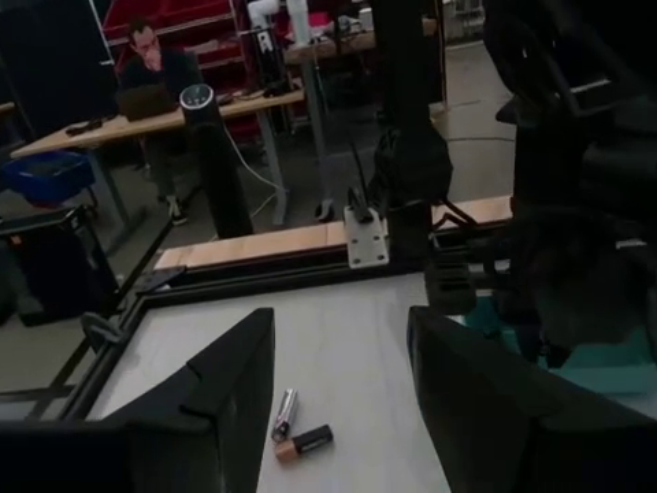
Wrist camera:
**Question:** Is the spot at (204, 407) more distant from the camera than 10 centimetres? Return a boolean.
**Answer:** false

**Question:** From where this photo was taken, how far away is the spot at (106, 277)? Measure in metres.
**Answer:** Its depth is about 2.295 metres.

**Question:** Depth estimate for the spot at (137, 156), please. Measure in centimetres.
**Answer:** About 387.9 centimetres from the camera.

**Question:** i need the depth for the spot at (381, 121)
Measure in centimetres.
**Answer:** It's about 50.6 centimetres away.

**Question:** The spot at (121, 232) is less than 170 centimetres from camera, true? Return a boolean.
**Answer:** false

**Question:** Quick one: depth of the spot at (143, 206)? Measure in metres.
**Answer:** About 3.490 metres from the camera.

